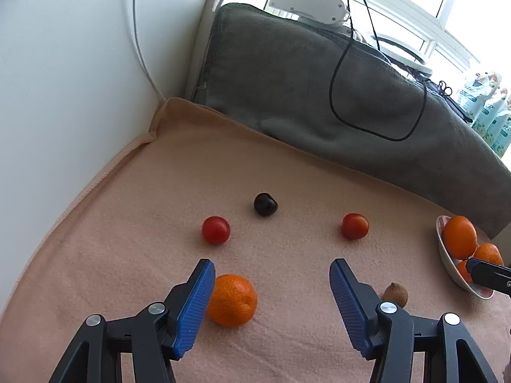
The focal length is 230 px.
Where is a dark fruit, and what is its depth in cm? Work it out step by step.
Position in the image: (265, 205)
Endpoints: (256, 196), (273, 213)
Span in pixels = sqrt((273 - 256)^2 + (213 - 196)^2) = 24 px
Actual span ≈ 2.4 cm
Distance from the camera = focal length * actual span / span in pixels = 230 * 2.4 / 24 = 23.0 cm
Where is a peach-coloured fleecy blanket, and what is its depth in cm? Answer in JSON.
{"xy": [286, 376], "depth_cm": 12.9}
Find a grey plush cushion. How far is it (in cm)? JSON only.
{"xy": [267, 70], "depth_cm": 29.4}
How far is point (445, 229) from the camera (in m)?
0.309
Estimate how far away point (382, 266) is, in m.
0.244
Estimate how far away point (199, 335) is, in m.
0.134
